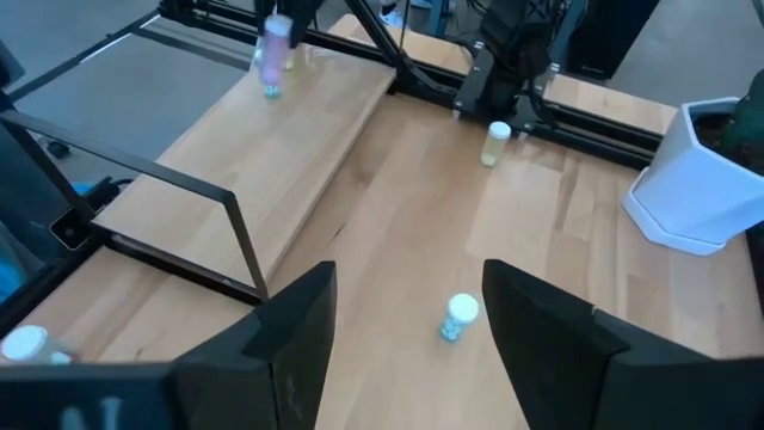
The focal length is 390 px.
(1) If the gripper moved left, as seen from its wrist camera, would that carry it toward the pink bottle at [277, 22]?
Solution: Yes
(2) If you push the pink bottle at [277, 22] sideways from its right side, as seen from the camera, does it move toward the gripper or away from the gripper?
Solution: Away from the gripper
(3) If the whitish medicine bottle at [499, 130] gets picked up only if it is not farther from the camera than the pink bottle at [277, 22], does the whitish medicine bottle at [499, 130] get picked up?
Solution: No
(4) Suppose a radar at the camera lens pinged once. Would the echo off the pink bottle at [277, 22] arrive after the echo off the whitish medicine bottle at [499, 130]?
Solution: No
